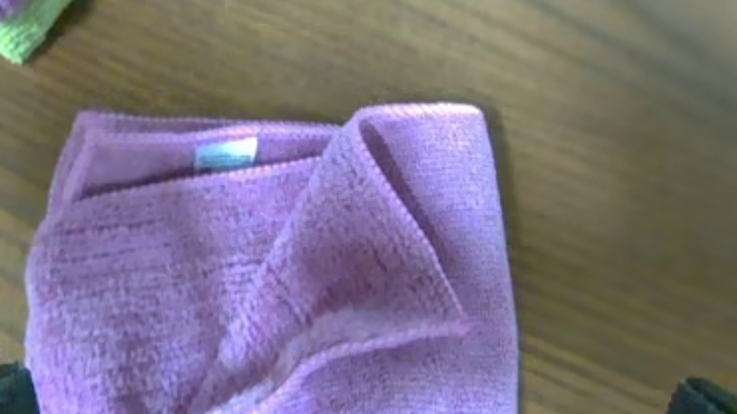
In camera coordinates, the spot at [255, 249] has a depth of 203 millimeters.
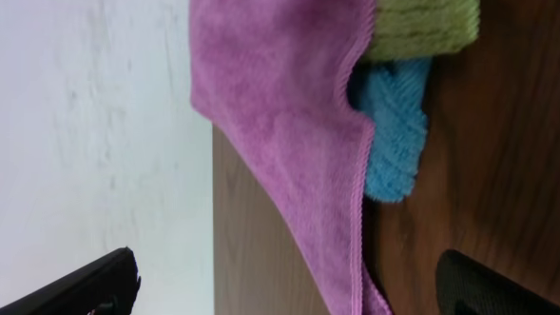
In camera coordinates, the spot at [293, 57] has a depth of 142 millimeters.
